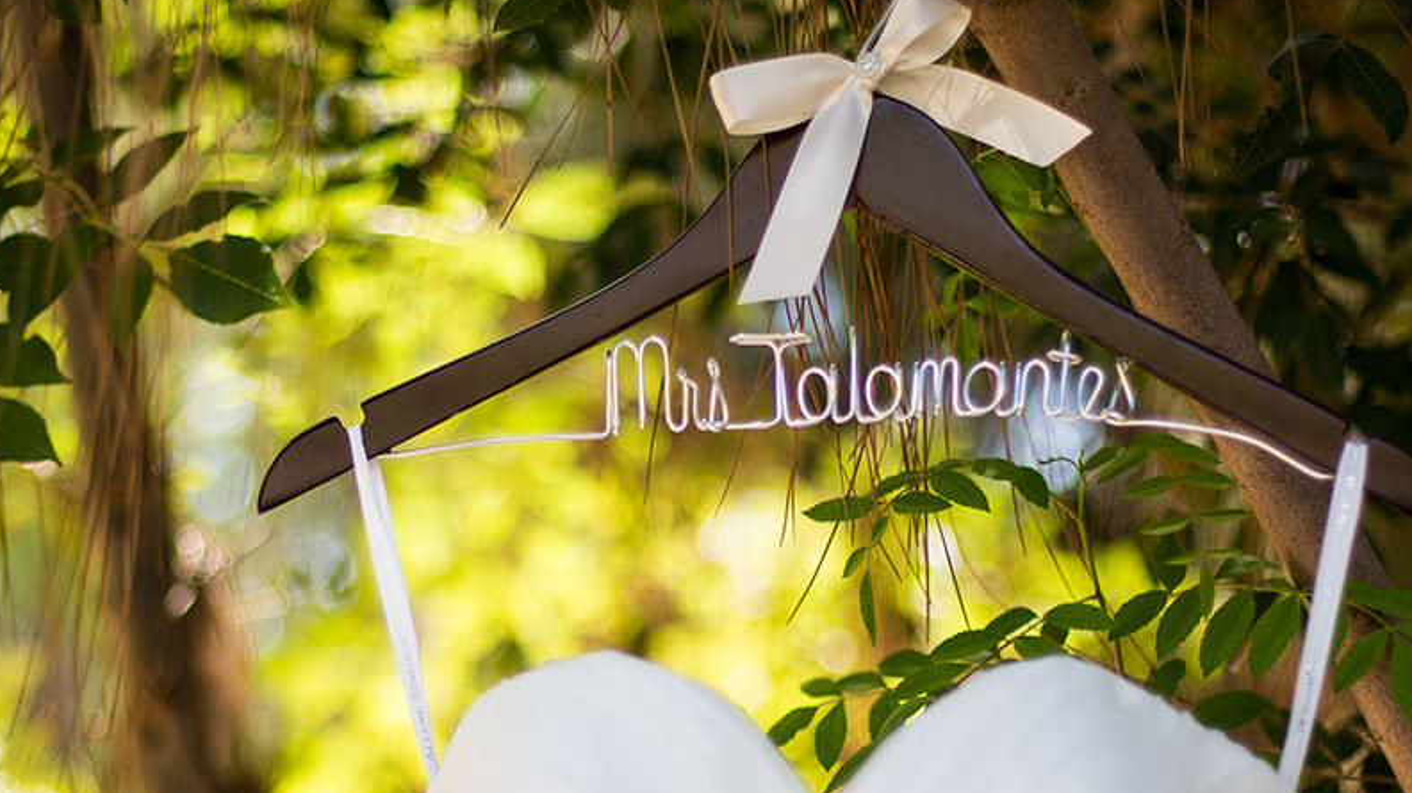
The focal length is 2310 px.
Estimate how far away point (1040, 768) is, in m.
0.81
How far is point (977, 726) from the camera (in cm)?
83.0
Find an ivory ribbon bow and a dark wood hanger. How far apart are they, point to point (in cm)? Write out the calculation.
Ivory ribbon bow: at (849, 123), depth: about 90.9 cm
Dark wood hanger: at (917, 211), depth: about 90.2 cm
Difference in the image plane: about 4.4 cm
Depth difference = 90.9 - 90.2 = 0.7 cm
Total distance = sqrt(difference in the image plane^2 + depth difference^2) = sqrt(4.4^2 + 0.7^2) = 4.5 cm
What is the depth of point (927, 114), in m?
0.91
